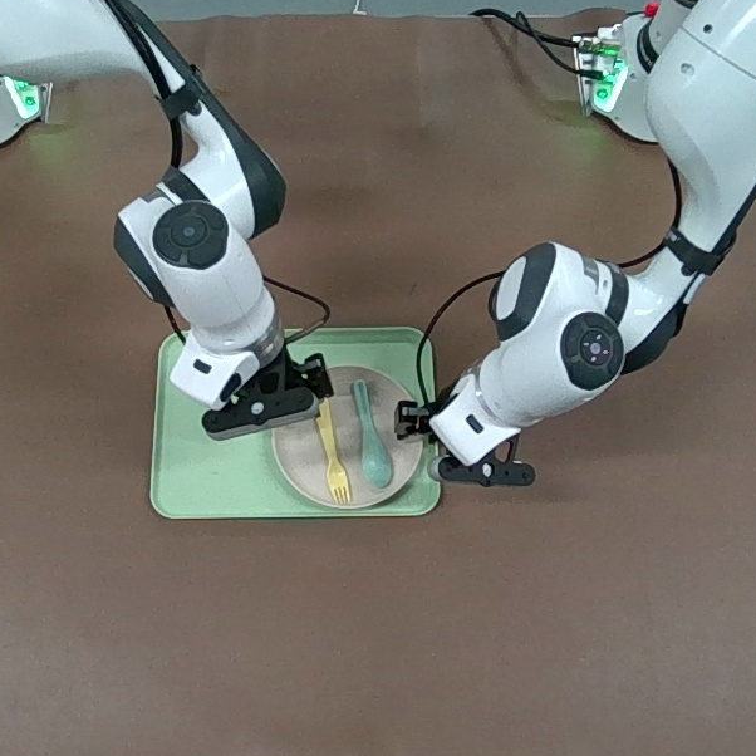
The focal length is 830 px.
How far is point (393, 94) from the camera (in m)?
1.315
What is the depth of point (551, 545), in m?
1.067
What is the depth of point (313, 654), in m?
1.026
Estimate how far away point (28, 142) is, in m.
1.308
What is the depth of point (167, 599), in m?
1.055
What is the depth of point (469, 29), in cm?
137.4
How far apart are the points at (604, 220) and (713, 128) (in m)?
0.573
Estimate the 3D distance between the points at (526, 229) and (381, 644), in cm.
64.2
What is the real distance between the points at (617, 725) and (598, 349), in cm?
51.2
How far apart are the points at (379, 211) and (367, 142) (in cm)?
12.5
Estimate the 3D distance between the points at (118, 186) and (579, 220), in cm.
70.4
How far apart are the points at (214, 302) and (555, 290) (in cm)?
32.3
